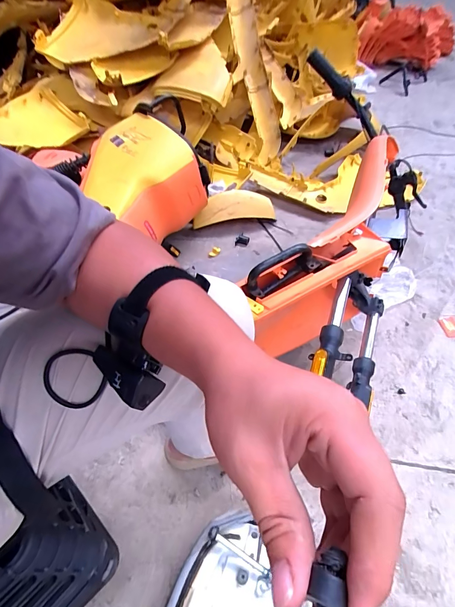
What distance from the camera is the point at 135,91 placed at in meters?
1.273

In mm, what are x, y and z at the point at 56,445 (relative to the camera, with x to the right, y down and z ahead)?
(-185, 154, 362)

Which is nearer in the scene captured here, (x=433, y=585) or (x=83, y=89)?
(x=433, y=585)

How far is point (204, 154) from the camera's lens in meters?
1.457

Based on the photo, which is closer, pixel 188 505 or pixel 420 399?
pixel 188 505

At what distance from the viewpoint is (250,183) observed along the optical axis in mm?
1333

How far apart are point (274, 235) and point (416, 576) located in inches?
38.97

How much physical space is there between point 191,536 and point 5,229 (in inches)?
25.85

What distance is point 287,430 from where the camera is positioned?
15.7 cm

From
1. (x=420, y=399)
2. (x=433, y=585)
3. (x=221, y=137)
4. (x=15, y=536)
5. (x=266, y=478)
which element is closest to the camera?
(x=266, y=478)

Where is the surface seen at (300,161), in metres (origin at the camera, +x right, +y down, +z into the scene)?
(0.377, -0.733, 1.732)

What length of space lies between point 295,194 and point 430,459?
101.6cm

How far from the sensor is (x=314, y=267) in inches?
26.44

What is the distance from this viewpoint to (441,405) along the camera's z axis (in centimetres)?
79.6

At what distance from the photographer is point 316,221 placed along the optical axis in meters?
1.304

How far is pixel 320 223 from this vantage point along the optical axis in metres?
1.290

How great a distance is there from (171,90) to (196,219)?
506 millimetres

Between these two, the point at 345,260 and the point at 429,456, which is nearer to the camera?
the point at 345,260

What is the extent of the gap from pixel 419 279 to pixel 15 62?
189.2 centimetres

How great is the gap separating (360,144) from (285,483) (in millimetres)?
1707

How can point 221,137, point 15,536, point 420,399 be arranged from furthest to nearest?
point 221,137
point 420,399
point 15,536

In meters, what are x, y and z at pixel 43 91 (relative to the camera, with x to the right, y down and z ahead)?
(-0.683, -0.787, 1.240)

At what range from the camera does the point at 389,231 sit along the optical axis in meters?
0.813
